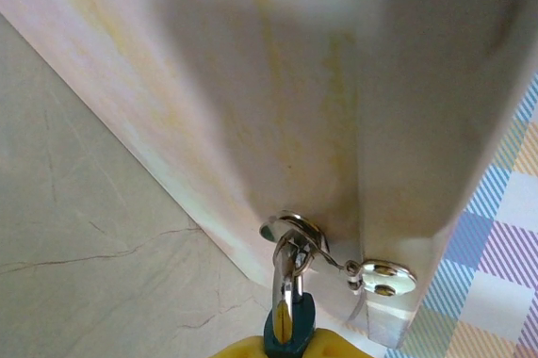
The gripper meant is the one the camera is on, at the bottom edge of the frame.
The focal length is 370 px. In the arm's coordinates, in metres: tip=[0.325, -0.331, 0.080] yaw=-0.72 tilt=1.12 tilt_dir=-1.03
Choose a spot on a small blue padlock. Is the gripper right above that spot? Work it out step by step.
Small blue padlock: at (292, 321)
Where the gripper would land: (110, 274)
Gap right in the picture ≈ 0.000 m
Gap up in the picture ≈ 0.018 m (measured in the arm's xy plane; from this camera angle, the point appears below the landing spot)
Picture right, in the arm's axes = (cos(yaw), sin(yaw)) = (cos(-0.72), sin(-0.72)) = (0.752, -0.659)
Picture up, in the arm's axes = (-sin(yaw), cos(yaw)) = (0.659, 0.752)
Move = gap right · picture right + gap up · picture up = 0.000 · (0.752, -0.659) + 0.018 · (0.659, 0.752) = (0.012, 0.014) m
Target = tip + move = (0.325, -0.331) + (0.012, 0.014) = (0.337, -0.317) m
Length of the move = √(0.012² + 0.014²) = 0.018 m
Lined up (within 0.02 m)? 0.018 < 0.02, so yes
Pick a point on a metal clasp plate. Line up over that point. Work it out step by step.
Metal clasp plate: at (384, 274)
Where the gripper would land: (110, 274)
Gap right in the picture ≈ 0.012 m
Gap up in the picture ≈ 0.029 m
Picture right, in the arm's axes = (cos(yaw), sin(yaw)) = (cos(-0.72), sin(-0.72)) = (0.752, -0.659)
Picture up, in the arm's axes = (-sin(yaw), cos(yaw)) = (0.659, 0.752)
Move = gap right · picture right + gap up · picture up = 0.012 · (0.752, -0.659) + 0.029 · (0.659, 0.752) = (0.028, 0.014) m
Target = tip + move = (0.325, -0.331) + (0.028, 0.014) = (0.353, -0.317) m
Length of the move = √(0.028² + 0.014²) = 0.031 m
Already lined up (within 0.02 m)? 0.031 ≥ 0.02, so no
